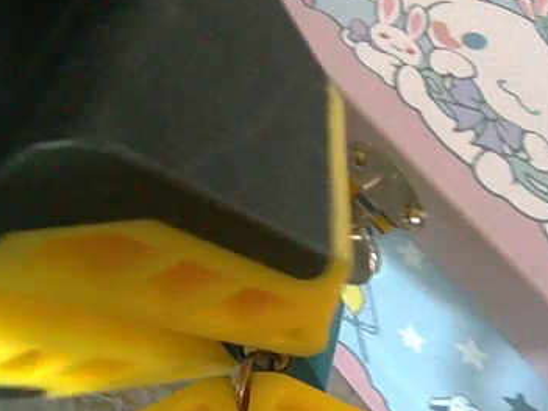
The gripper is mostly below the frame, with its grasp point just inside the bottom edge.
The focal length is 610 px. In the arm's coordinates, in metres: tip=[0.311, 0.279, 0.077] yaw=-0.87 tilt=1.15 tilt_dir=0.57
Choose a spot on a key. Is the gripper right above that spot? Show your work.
Key: pixel (249, 374)
Spot straight below the gripper: (243, 409)
Gap right in the image ≈ 0.000 m
Gap up in the image ≈ 0.003 m
Image right, in the arm's axes = (cos(yaw), sin(yaw)) = (cos(-0.87), sin(-0.87)) = (0.645, -0.764)
Image up, in the arm's axes = (-sin(yaw), cos(yaw)) = (0.764, 0.645)
Move = gap right * image right + gap up * image up = 0.000 * (0.645, -0.764) + 0.003 * (0.764, 0.645) = (0.002, 0.002) m
Target = tip + move = (0.311, 0.279) + (0.002, 0.002) = (0.313, 0.281) m
Length of the move = sqrt(0.002^2 + 0.002^2) = 0.003 m
Lined up (within 0.02 m)? 0.003 < 0.02, so yes
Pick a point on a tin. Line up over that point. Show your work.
Tin: pixel (484, 116)
Spot straight below the gripper: (243, 409)
Gap right in the image ≈ 0.050 m
Gap up in the image ≈ 0.060 m
Image right, in the arm's axes = (cos(yaw), sin(yaw)) = (cos(-0.87), sin(-0.87)) = (0.645, -0.764)
Image up, in the arm's axes = (-sin(yaw), cos(yaw)) = (0.764, 0.645)
Move = gap right * image right + gap up * image up = 0.050 * (0.645, -0.764) + 0.060 * (0.764, 0.645) = (0.078, 0.000) m
Target = tip + move = (0.311, 0.279) + (0.078, 0.000) = (0.389, 0.279) m
Length of the move = sqrt(0.078^2 + 0.000^2) = 0.078 m
Lined up to begin with (within 0.02 m)? 0.078 >= 0.02, so no
